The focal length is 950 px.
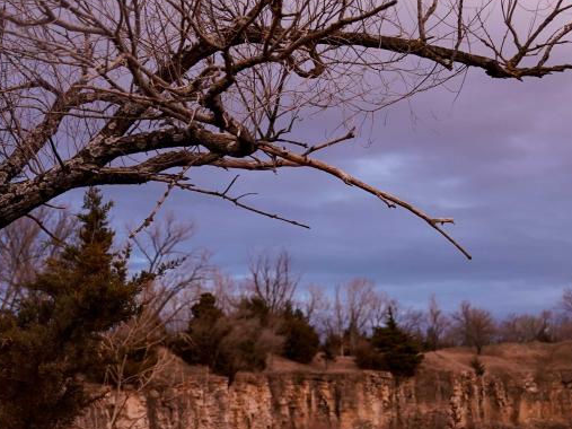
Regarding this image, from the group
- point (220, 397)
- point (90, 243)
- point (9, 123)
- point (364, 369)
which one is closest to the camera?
point (9, 123)

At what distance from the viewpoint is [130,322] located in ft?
46.3

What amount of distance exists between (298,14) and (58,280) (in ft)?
16.8

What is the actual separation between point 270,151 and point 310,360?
3107cm

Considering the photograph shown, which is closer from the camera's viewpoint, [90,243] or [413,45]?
[413,45]

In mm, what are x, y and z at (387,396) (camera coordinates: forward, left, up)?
(36130, -3832, -6816)

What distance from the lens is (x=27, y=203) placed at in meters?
5.69

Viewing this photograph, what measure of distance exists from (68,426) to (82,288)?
4.66ft

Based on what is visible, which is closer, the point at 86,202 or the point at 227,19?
the point at 227,19

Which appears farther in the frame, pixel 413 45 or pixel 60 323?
pixel 60 323

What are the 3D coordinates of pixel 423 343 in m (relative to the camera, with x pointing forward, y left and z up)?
(48.52, -7.00, -6.51)

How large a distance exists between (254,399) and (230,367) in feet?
4.78

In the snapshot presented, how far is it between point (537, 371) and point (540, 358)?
14.0 feet

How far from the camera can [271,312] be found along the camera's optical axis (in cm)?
3750

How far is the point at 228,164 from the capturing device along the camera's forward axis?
5169mm

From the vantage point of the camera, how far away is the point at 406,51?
5.35m

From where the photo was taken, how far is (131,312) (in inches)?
362

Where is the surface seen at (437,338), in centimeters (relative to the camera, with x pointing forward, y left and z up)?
(5971, -947, -767)

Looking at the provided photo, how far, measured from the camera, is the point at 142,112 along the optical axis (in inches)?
210

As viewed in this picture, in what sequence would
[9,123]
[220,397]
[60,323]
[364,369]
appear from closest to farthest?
[9,123]
[60,323]
[220,397]
[364,369]

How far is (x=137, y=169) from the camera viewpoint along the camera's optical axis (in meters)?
5.46

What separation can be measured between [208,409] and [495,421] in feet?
72.8

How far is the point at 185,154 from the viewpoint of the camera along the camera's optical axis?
547cm
